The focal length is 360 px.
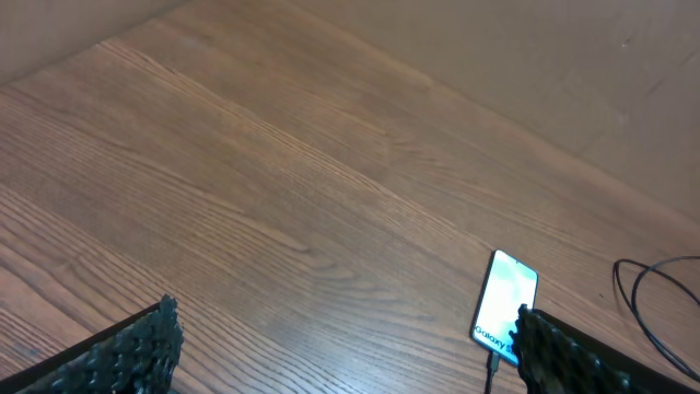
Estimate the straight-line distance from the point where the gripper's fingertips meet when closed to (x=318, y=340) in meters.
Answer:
0.33

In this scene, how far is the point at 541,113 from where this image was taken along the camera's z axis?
77.0cm

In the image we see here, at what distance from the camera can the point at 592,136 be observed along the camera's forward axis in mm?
762

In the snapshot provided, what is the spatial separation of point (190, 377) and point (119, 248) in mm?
163

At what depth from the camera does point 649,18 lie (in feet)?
1.97

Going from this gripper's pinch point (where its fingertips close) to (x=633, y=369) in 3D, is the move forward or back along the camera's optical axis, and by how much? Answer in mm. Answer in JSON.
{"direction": "back", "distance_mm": 34}

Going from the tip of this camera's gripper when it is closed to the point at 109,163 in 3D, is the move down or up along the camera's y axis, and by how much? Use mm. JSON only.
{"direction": "up", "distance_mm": 77}

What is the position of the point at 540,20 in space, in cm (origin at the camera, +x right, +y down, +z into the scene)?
(35.6, -33.3, 66.0)

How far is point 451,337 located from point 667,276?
0.50 m

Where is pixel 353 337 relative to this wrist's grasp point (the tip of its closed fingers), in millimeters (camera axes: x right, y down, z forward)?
(4, 129, 319)

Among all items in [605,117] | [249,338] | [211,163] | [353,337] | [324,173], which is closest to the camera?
[249,338]

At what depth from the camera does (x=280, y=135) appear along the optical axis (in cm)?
56.3

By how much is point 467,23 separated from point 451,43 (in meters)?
0.05

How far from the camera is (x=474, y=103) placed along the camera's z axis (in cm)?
79.2

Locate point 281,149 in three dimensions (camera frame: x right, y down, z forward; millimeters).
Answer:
(-107, -74, 547)

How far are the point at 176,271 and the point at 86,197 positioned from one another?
5.67 inches

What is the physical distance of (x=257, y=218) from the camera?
18.35 inches

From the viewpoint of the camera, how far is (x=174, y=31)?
0.63 metres

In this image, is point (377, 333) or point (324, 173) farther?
point (324, 173)

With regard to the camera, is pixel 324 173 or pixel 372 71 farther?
pixel 372 71

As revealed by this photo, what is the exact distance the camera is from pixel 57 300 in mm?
349

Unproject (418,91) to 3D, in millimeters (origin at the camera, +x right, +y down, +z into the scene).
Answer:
(142, -225, 752)

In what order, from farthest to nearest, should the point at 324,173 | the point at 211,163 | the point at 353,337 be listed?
the point at 324,173
the point at 211,163
the point at 353,337

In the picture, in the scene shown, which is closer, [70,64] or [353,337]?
[353,337]

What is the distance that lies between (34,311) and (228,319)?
178 millimetres

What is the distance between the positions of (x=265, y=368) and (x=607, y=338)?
49.7 centimetres

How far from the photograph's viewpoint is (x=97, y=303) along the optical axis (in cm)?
35.7
